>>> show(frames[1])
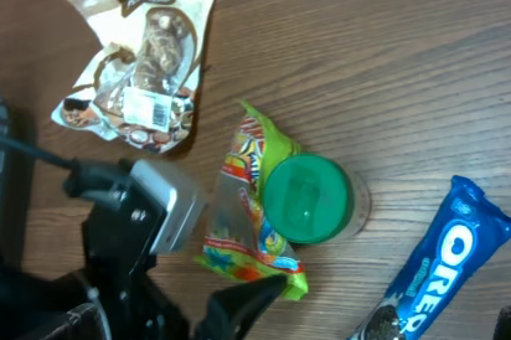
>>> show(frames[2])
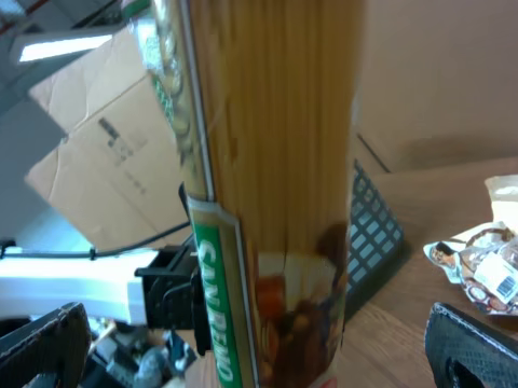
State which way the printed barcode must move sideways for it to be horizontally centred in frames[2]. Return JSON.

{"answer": "left"}

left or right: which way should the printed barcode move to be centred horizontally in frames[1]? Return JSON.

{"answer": "right"}

